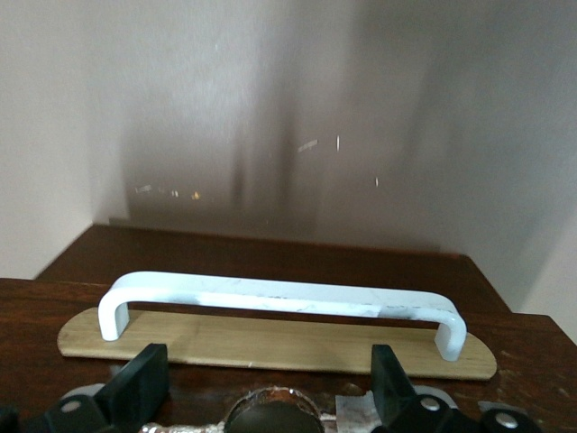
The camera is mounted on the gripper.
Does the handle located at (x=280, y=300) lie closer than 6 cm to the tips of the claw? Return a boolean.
True

